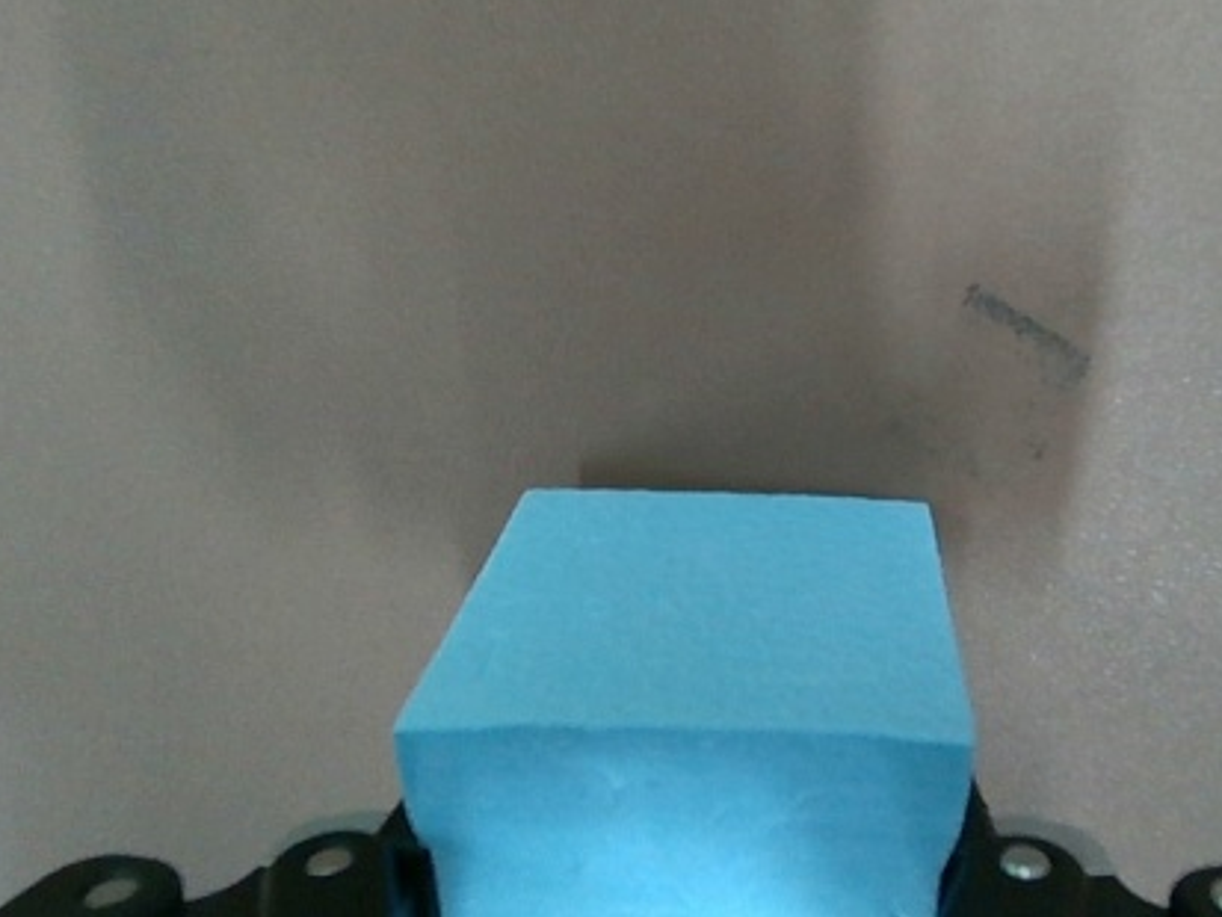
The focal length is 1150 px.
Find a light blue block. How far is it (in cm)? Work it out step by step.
Pixel: (690, 732)
Edges: (403, 777), (969, 777)
Size in pixels = 969 - 403 = 566 px
Real size ~ 5.9 cm
Depth = focal length * real size / size in pixels = 1150 * 5.9 / 566 = 12.0 cm
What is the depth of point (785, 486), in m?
0.169
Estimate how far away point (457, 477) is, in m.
0.174
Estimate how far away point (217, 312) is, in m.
0.171
